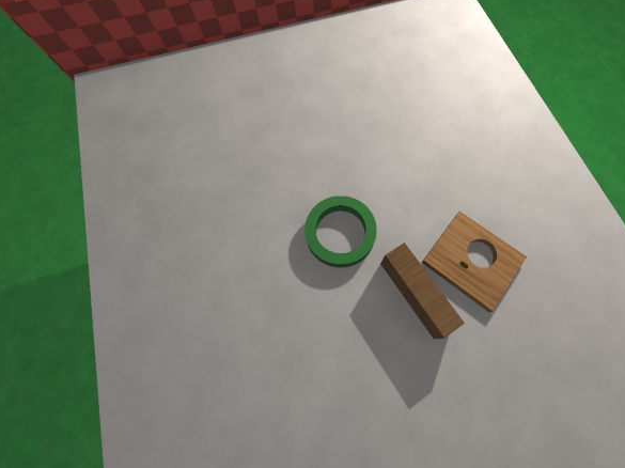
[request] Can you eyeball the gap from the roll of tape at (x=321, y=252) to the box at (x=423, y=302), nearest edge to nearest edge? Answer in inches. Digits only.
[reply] 0.9
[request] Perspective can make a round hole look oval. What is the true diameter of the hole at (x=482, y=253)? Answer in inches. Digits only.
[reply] 1.7
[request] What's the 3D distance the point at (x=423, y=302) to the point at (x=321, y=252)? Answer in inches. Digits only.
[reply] 6.2
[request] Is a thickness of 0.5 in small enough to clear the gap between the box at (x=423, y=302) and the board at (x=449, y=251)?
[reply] yes
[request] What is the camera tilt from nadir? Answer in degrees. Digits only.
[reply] 18
